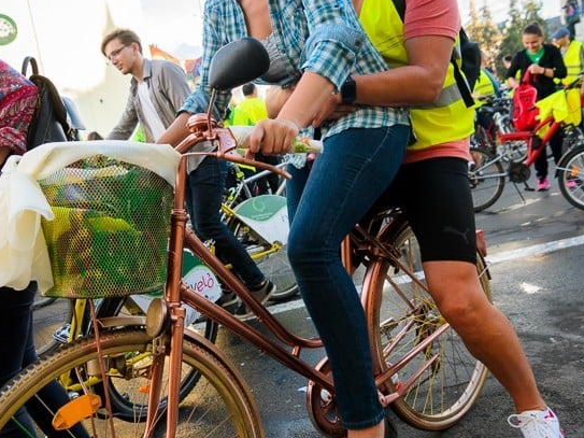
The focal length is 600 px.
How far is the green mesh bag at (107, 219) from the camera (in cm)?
131.6
